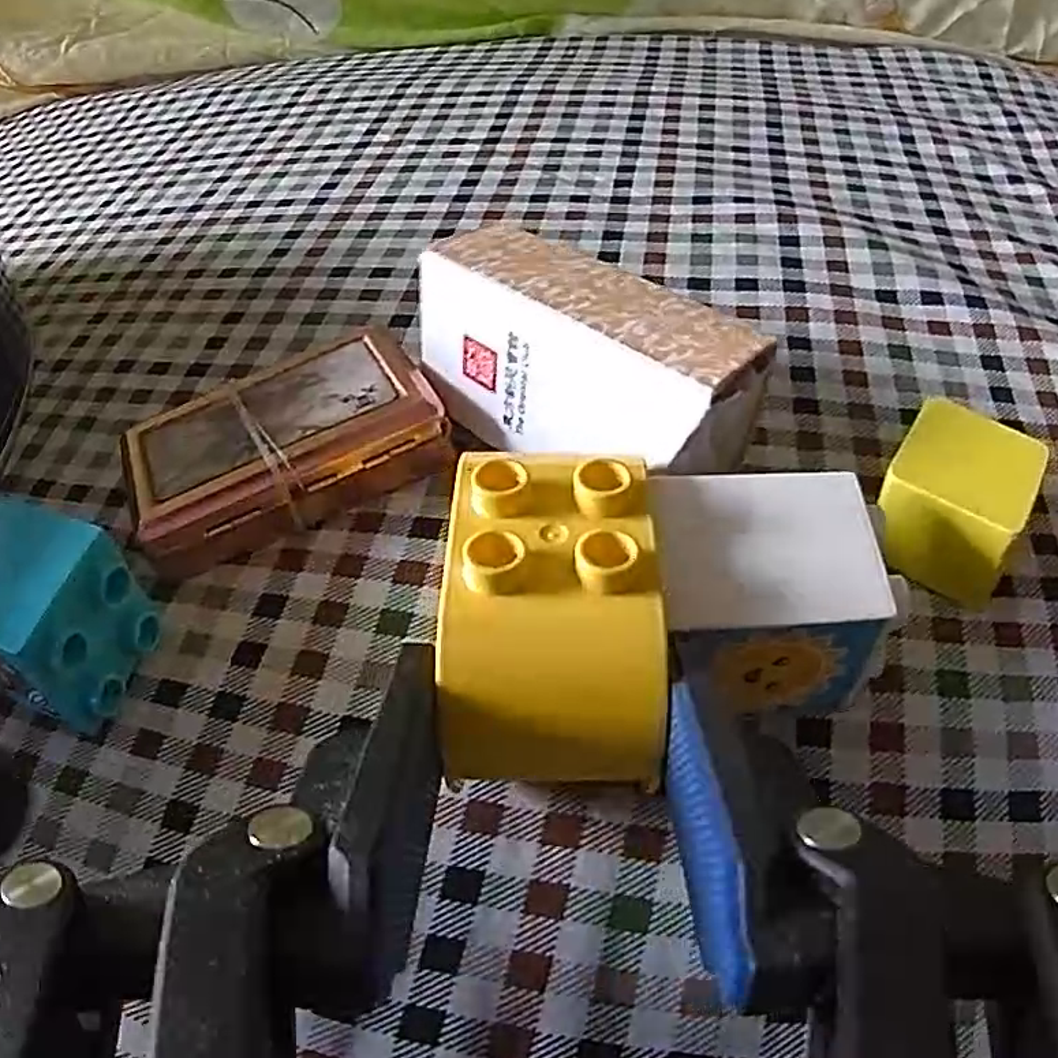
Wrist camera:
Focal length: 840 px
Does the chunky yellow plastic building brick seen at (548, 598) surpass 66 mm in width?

No

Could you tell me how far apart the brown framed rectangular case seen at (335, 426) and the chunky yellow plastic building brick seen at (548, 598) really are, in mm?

87 mm

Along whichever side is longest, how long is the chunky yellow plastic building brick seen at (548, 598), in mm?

48 mm

